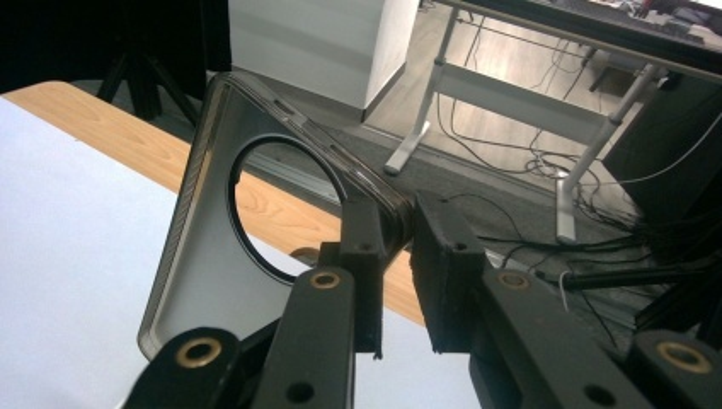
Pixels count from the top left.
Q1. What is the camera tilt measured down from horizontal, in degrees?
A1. 43°

